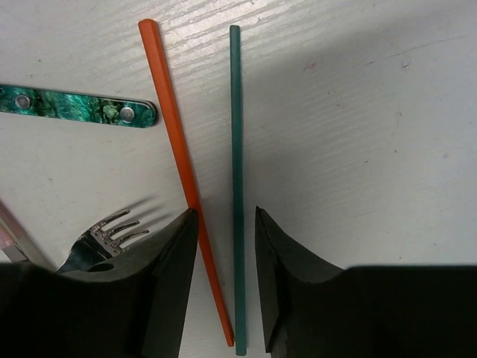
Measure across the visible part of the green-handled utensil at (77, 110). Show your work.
Real size ≈ 1.2 cm
Endpoints: (76, 120), (79, 93)
Size in the image = √((79 − 76)² + (120 − 93)²) = 27 px
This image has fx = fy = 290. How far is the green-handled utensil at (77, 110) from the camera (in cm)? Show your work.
Distance from the camera = focal length × real size ÷ size in the image = 290 × 1.2 ÷ 27 = 12.9 cm
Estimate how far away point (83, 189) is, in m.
0.154
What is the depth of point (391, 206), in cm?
15.0
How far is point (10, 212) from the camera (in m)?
0.160
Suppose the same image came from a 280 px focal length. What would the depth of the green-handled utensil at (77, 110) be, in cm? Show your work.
Distance from the camera = focal length × real size ÷ size in the image = 280 × 1.2 ÷ 27 = 12.4 cm
